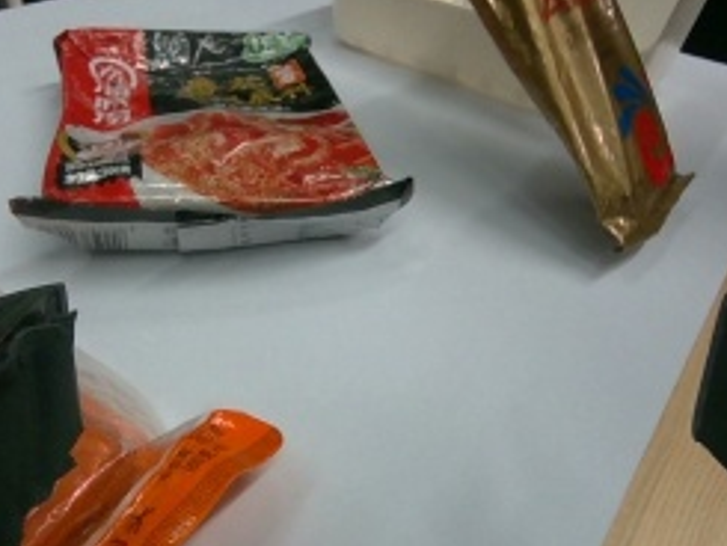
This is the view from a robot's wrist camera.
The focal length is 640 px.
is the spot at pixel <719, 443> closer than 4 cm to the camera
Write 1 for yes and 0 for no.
0
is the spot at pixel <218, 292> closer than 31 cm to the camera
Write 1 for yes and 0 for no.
1
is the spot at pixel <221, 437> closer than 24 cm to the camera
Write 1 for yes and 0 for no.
1
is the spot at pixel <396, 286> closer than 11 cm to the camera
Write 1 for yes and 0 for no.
0
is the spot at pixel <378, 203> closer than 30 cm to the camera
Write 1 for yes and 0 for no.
1
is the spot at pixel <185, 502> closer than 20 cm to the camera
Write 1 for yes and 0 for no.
1
